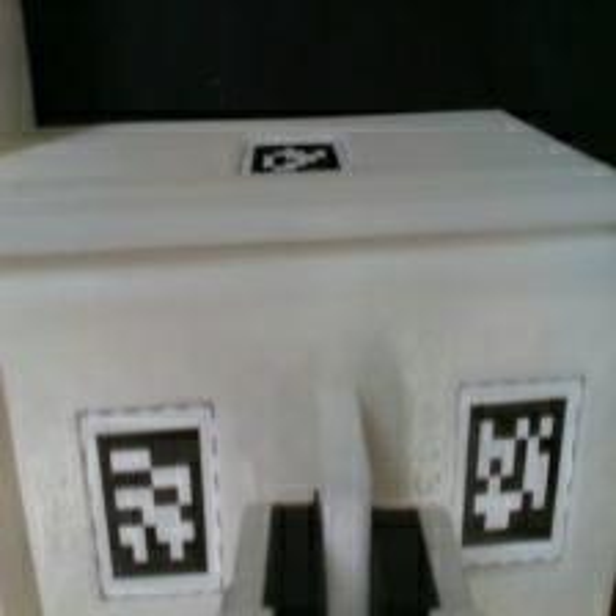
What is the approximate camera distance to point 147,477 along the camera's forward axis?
0.238ft

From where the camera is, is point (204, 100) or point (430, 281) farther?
point (204, 100)

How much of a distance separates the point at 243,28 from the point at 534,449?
0.310 ft

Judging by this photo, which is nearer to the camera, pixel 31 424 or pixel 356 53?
pixel 31 424

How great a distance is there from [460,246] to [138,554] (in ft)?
0.215

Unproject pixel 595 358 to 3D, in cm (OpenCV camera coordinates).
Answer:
(5.7, 0.6, 8.8)

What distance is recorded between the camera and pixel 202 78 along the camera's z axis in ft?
0.406

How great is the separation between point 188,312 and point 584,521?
88mm

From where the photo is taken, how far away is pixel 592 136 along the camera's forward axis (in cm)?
13.5

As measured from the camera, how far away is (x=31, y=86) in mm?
121

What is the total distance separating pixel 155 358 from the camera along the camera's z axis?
0.068 meters

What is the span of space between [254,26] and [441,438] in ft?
0.268

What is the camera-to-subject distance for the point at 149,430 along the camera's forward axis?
2.79 inches

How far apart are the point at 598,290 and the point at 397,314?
0.039 metres

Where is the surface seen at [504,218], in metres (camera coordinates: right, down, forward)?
(0.037, -0.009, 0.083)

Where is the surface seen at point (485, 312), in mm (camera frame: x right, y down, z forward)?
(33, 1, 84)

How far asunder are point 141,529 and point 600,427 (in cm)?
9.1

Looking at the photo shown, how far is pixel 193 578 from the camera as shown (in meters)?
0.077

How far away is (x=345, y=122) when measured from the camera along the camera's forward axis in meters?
0.126

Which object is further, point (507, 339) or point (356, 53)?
point (356, 53)

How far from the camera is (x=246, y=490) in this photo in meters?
0.074
